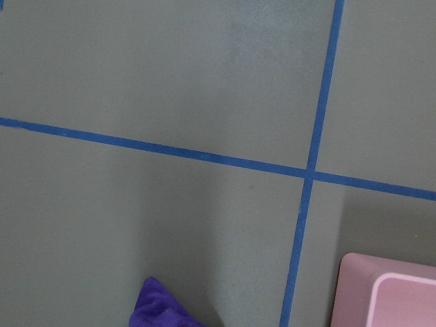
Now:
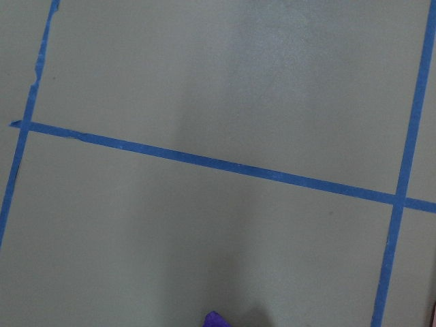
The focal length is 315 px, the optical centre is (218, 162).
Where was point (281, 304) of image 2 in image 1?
[210, 267]
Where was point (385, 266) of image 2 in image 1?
[298, 231]
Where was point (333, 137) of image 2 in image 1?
[253, 121]
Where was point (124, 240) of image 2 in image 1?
[71, 218]
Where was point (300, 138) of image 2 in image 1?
[224, 122]
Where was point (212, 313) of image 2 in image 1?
[150, 278]
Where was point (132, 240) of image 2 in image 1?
[78, 217]
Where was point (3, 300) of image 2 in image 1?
out of view
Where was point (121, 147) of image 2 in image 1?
[65, 135]
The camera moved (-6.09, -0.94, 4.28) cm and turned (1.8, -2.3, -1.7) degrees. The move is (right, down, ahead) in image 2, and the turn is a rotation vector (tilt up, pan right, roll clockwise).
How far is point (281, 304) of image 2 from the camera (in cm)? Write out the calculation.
Match in image 1: (210, 267)
Lens distortion: small
Corrected for the turn = (210, 267) rotated by (-1.8, 2.3, 1.7) degrees = (219, 278)
Parallax in x = 219 - 281 = -62 px
Pixels from centre = 219 - 218 = 1 px
Depth = (focal length · move right - pixels from centre · move ahead) / parallax = (315 · (-6.09) - 1 · 4.28) / (-62) = (-1918.35 - 4.28) / (-62) = -1922.63 / (-62) = 31.0 cm
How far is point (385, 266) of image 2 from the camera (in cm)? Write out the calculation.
Match in image 1: (298, 231)
Lens distortion: small
Corrected for the turn = (298, 231) rotated by (-1.8, 2.3, 1.7) degrees = (310, 245)
Parallax in x = 310 - 385 = -75 px
Pixels from centre = 310 - 218 = 92 px
Depth = (focal length · move right - pixels from centre · move ahead) / parallax = (315 · (-6.09) - 92 · 4.28) / (-75) = (-1918.35 - 393.76) / (-75) = -2312.11 / (-75) = 30.8 cm
